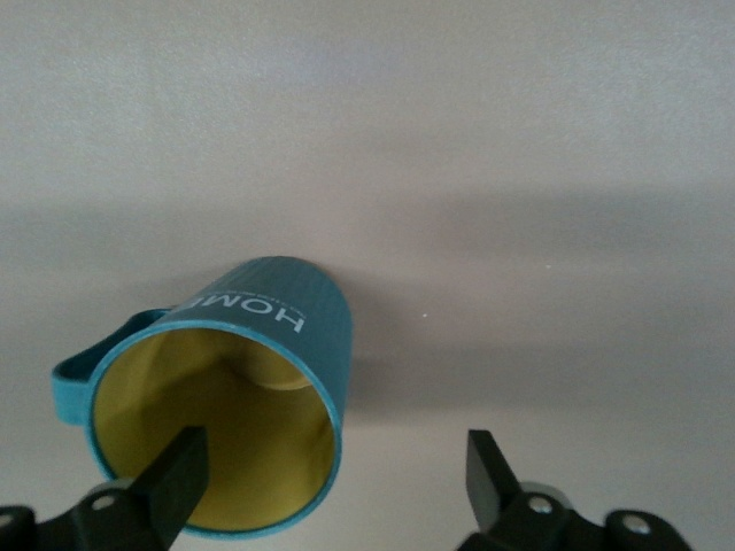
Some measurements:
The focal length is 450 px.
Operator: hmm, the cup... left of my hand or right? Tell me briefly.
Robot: Left, judging by the image.
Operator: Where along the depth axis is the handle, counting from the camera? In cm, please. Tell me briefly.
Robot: I'd estimate 15.7 centimetres.
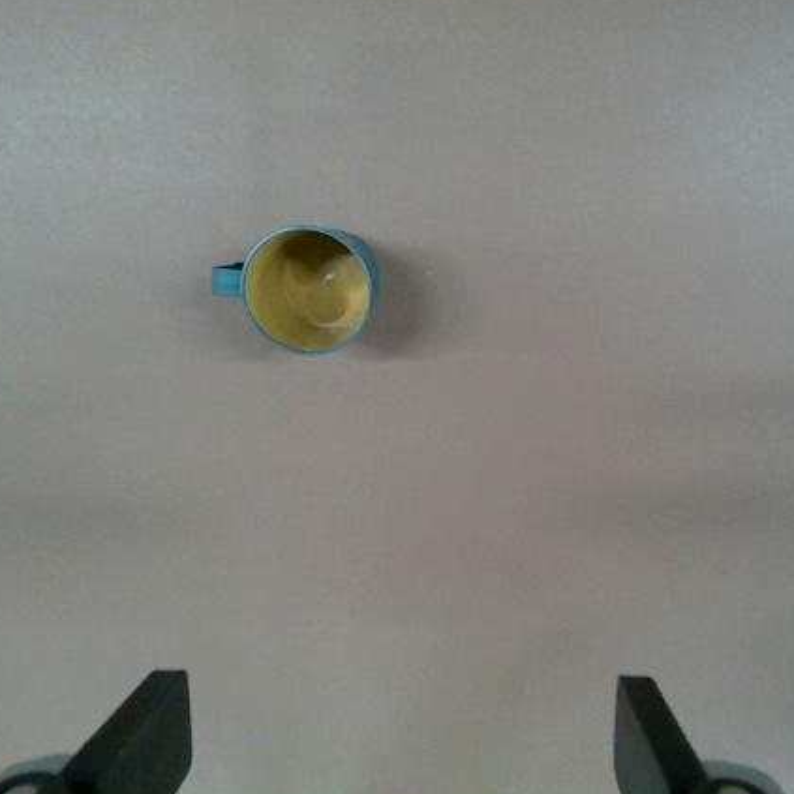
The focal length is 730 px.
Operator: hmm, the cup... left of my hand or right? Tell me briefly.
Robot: Left, judging by the image.
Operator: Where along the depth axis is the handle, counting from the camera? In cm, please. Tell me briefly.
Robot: I'd estimate 46.6 centimetres.
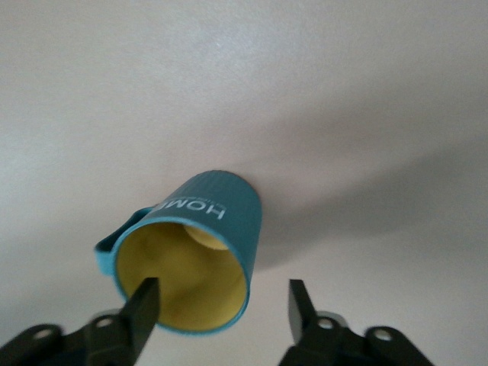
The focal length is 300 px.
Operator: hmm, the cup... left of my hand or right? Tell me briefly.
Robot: Left, judging by the image.
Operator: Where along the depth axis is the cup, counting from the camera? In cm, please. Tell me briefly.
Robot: I'd estimate 25.9 centimetres.
